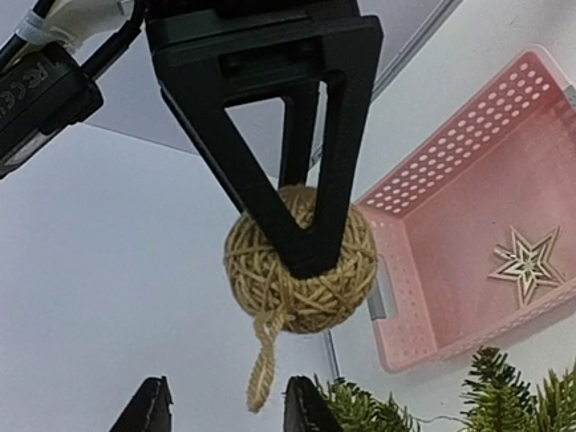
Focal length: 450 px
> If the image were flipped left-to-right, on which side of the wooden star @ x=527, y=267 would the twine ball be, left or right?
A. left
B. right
B.
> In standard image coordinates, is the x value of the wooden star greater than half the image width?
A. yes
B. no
A.
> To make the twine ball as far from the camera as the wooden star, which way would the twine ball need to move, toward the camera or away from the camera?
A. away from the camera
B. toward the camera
A.
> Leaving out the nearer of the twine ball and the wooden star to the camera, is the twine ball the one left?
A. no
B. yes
A.
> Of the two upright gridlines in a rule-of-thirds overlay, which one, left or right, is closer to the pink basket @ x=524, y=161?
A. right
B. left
A.
